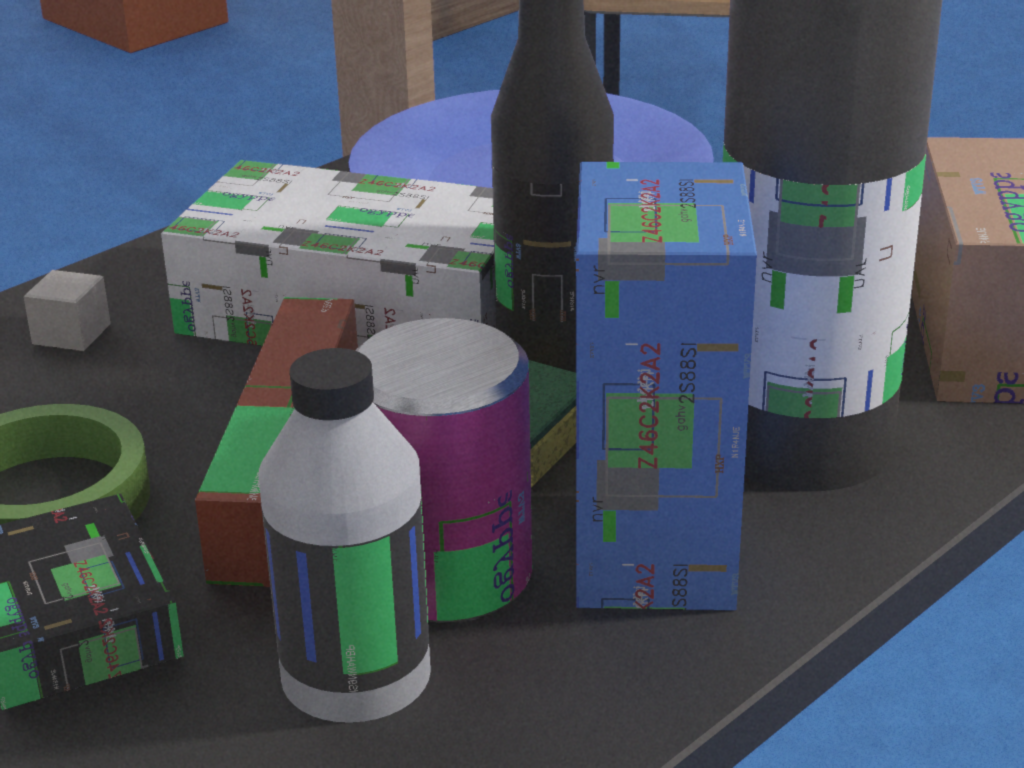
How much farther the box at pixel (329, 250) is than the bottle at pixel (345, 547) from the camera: 26.1 cm.
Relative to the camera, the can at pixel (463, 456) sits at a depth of 69.2 cm.
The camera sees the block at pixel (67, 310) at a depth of 93.2 cm.
